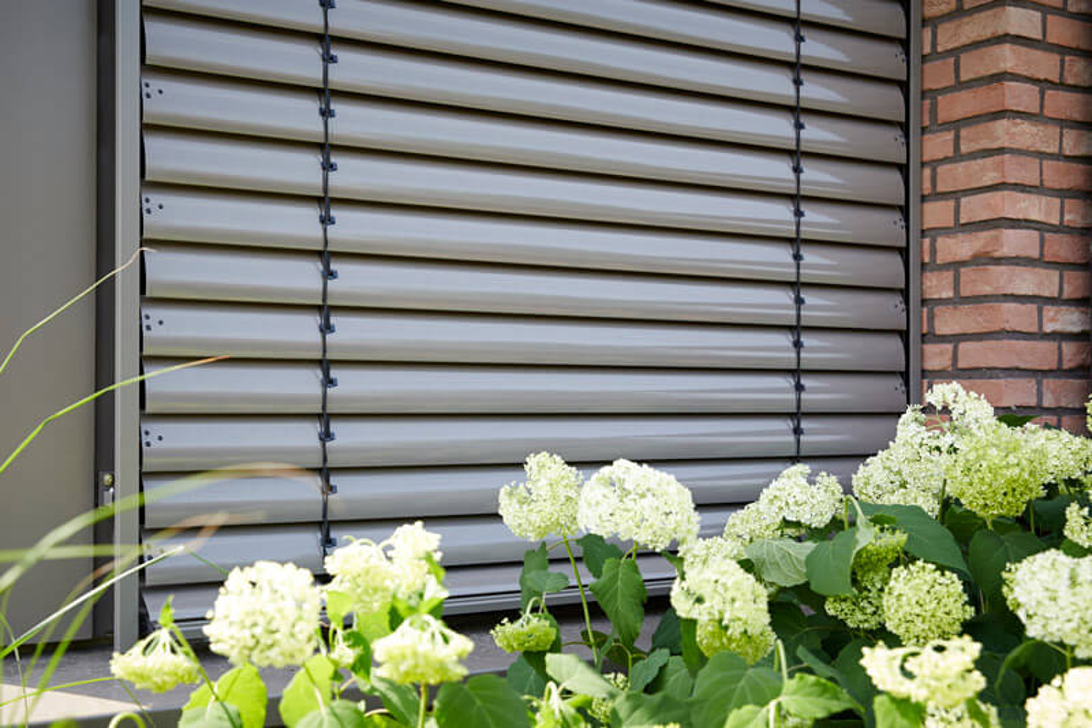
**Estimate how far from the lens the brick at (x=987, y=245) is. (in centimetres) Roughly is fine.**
Close to 283 cm.

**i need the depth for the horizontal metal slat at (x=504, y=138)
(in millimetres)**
Depth: 2474 mm.

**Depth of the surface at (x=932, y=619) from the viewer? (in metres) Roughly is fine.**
It's roughly 1.54 m from the lens.

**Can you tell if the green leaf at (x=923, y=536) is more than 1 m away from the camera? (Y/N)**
Y

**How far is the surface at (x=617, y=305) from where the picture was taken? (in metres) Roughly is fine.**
It's roughly 2.57 m from the lens.

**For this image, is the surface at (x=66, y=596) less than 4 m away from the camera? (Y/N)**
Y

